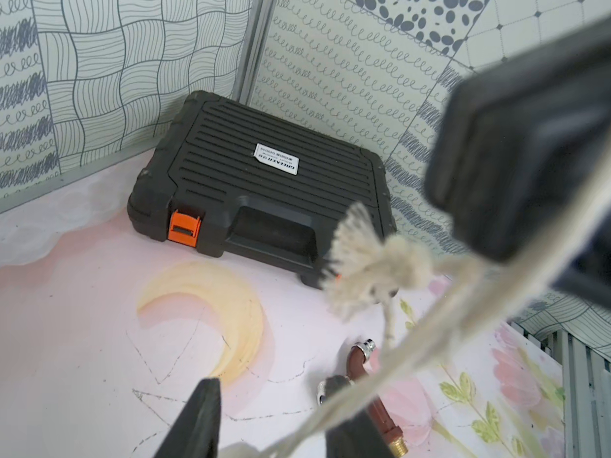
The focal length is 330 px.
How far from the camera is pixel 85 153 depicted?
468 mm

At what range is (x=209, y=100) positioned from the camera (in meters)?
0.538

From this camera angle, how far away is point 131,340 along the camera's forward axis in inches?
13.80

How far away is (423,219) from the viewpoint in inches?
26.24

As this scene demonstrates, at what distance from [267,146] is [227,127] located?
0.227ft

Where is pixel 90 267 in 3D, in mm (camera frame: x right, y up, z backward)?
(-258, -43, -378)

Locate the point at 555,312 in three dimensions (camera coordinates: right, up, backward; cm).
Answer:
(42.6, -13.2, -63.0)

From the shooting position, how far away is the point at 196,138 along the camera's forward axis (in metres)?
0.467

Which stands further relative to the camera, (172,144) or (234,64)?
(234,64)

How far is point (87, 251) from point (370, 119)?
503mm

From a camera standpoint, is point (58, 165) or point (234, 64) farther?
point (234, 64)

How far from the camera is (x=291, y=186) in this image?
0.482 meters

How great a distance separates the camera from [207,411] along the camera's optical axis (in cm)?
8.1

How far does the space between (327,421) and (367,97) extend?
59.7cm

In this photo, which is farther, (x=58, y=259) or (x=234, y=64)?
(x=234, y=64)

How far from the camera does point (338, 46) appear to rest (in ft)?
1.921

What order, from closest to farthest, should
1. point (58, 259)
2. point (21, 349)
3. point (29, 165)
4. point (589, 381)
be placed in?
point (21, 349) < point (58, 259) < point (29, 165) < point (589, 381)

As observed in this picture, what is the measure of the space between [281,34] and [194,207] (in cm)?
41.6

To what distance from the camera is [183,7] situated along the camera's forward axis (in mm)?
463

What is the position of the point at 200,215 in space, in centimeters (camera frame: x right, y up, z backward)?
(-13.1, 1.6, -39.9)

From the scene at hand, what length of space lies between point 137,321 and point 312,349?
0.210m

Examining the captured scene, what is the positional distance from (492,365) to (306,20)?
1.998 ft

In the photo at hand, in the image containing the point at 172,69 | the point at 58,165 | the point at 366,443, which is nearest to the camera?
the point at 366,443
